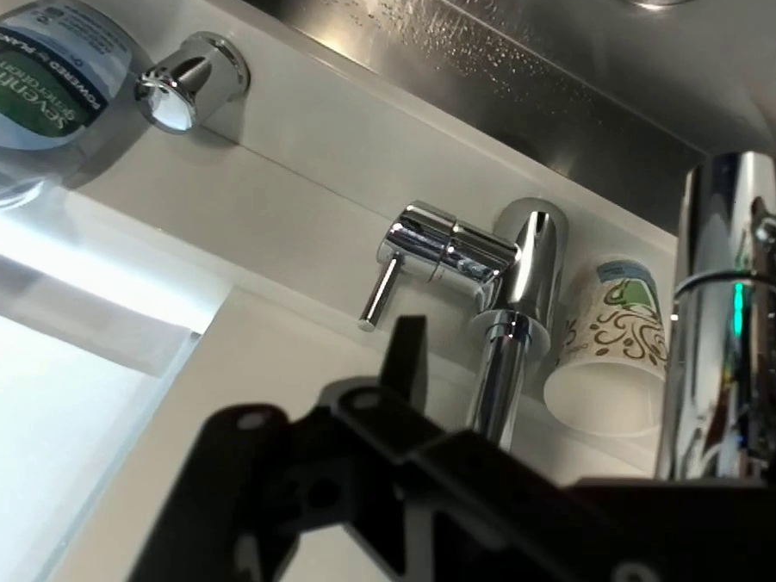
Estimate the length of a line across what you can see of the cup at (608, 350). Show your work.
Actual span ≈ 12.8 cm
Edge pixels: (599, 434), (618, 258)
Span in the image = √((618 - 599)² + (434 - 258)²) = 177 px
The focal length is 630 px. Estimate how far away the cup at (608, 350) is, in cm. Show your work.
Distance from the camera = focal length · actual span / span in the image = 630 · 12.8 / 177 = 45.6 cm
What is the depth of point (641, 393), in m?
0.42
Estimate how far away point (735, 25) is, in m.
0.53
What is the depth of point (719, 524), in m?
0.09
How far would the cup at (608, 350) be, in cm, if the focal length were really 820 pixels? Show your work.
Distance from the camera = focal length · actual span / span in the image = 820 · 12.8 / 177 = 59.3 cm
